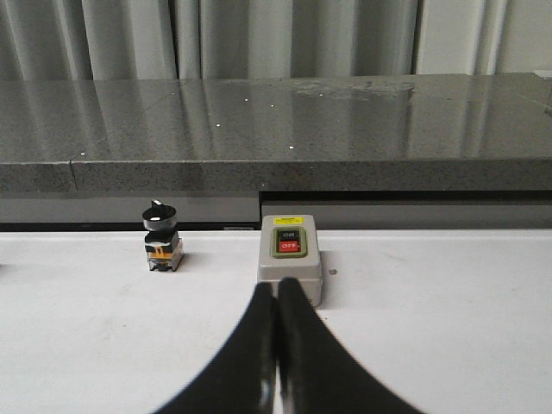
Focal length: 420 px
Operator: Give a pixel on a black-capped switch, and its distance along the optical axis in centimetres. It may not be in the frame, in which case answer "n/a".
Robot: (162, 237), 44.6 cm
Operator: depth from camera for pixel (400, 191)
Measure in centimetres.
Robot: 50.5 cm
Operator: What's nearer the camera in this picture, pixel (445, 55) or pixel (387, 141)?
Robot: pixel (387, 141)
Operator: What's the distance to the grey button box from the camera position in centimetres? It may not be in the frame, in which case answer "n/a".
Robot: 38.2 cm
